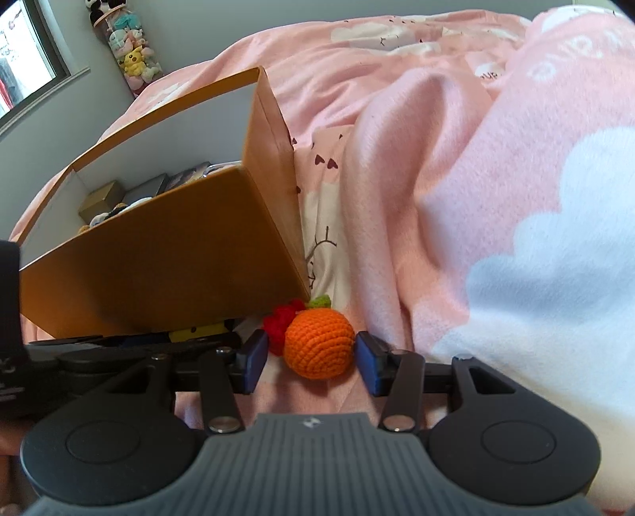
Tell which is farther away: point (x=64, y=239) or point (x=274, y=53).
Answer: Probably point (x=274, y=53).
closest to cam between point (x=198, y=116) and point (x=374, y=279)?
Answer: Point (x=374, y=279).
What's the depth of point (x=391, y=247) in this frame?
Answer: It's about 0.152 metres away.
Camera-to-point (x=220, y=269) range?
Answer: Approximately 0.167 metres.
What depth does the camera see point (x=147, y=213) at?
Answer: It's 0.127 metres away.
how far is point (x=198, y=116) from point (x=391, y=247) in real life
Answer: 0.264 metres or so.
